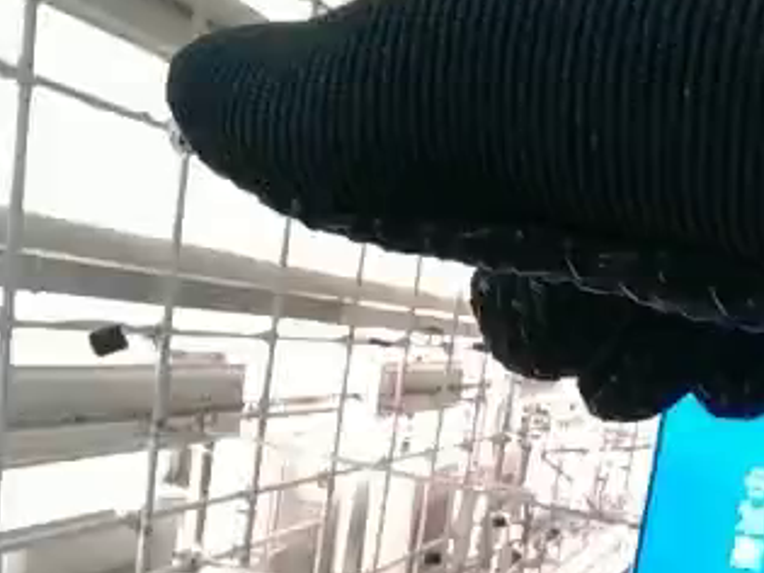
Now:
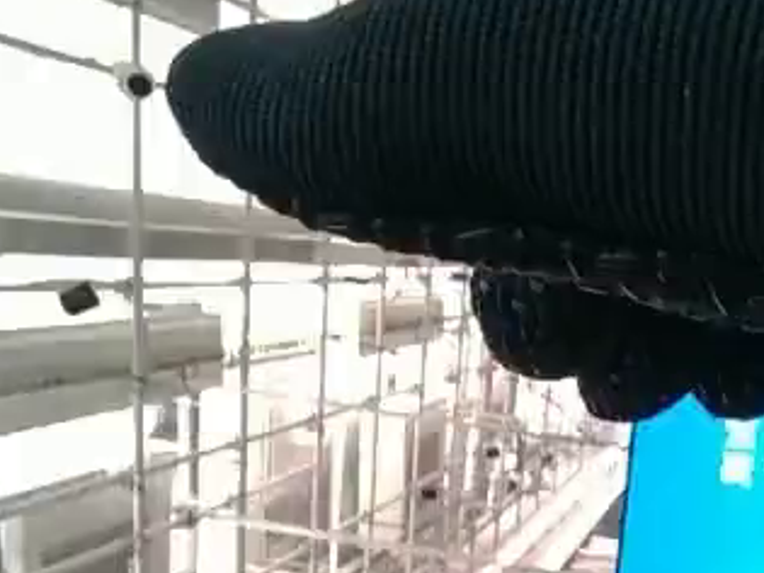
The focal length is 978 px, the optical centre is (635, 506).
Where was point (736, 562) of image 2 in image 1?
out of view
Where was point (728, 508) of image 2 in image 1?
out of view
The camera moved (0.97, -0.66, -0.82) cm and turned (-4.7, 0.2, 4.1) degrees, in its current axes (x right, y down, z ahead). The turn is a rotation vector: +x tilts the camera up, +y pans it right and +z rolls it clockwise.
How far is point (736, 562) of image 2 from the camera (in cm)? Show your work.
Same point in image 1: out of view, so can't triangulate
Depth by eye: about 145.3 cm
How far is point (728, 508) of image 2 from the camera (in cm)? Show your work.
Same point in image 1: out of view, so can't triangulate
Depth by eye: about 145.4 cm
